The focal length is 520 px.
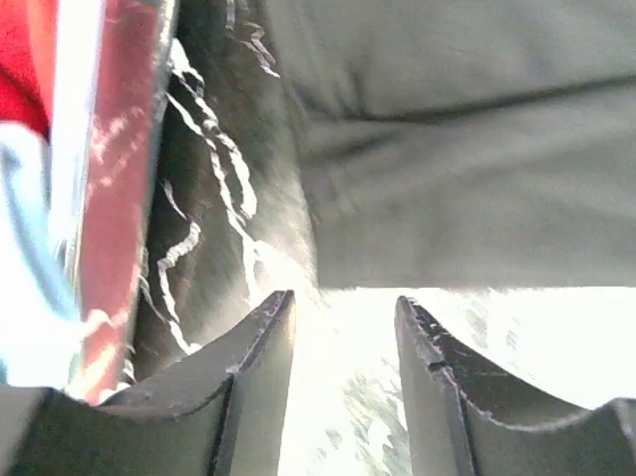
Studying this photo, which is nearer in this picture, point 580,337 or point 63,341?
point 63,341

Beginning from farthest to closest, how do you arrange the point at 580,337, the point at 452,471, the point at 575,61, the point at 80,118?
the point at 580,337 > the point at 575,61 > the point at 80,118 > the point at 452,471

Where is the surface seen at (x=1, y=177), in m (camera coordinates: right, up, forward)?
(-0.084, 0.016, 0.143)

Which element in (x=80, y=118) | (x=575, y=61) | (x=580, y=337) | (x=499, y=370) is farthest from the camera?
(x=580, y=337)

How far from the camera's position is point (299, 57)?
0.203 meters

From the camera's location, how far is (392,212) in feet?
0.699

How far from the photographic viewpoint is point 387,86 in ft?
0.643

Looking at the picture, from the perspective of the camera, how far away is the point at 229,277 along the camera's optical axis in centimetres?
25.0

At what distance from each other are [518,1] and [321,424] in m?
0.211

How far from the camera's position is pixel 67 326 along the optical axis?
14.9 centimetres

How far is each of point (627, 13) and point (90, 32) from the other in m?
0.162

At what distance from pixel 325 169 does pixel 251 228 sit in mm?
46

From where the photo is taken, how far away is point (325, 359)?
9.86 inches

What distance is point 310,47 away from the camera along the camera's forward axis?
0.200 m

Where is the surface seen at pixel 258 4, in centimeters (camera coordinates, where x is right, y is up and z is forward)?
(-2.3, 9.0, 20.0)

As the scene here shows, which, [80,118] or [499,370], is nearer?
[499,370]

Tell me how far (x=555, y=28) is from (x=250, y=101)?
119 millimetres

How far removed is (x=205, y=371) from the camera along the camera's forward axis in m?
0.088

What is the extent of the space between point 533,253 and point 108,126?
16.8 centimetres

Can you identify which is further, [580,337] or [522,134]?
[580,337]

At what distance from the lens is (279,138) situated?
0.713 ft

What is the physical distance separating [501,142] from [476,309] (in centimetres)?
7.2

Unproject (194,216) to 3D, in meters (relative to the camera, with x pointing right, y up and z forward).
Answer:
(-0.057, 0.010, 0.244)
